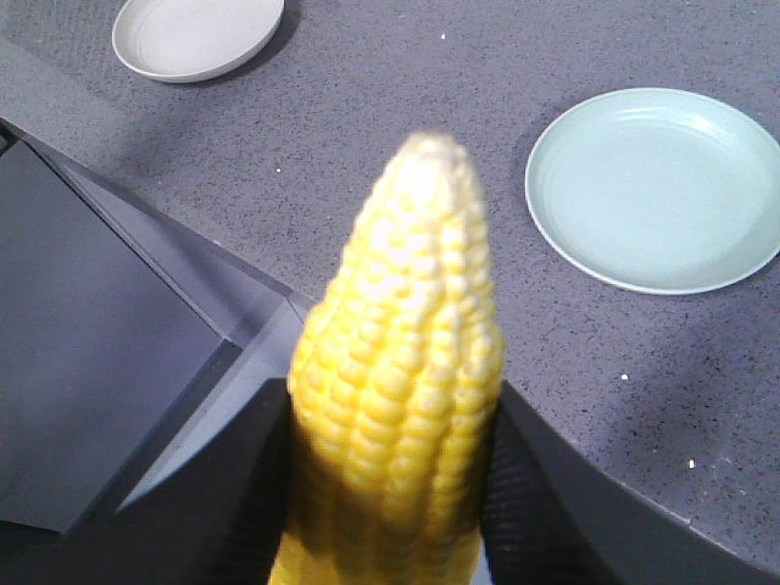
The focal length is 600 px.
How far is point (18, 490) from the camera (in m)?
1.018
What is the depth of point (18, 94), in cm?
69.2
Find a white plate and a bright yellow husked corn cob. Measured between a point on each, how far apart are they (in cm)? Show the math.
White plate: at (653, 182), depth ≈ 49.4 cm
Bright yellow husked corn cob: at (399, 356), depth ≈ 9.8 cm
Gap across the image ≈ 22.9 cm
Depth gap = 49.4 - 9.8 = 39.6 cm
Total distance = sqrt(gap across the image^2 + depth gap^2) = sqrt(22.9^2 + 39.6^2) = 45.7 cm
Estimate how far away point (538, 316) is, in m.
0.457
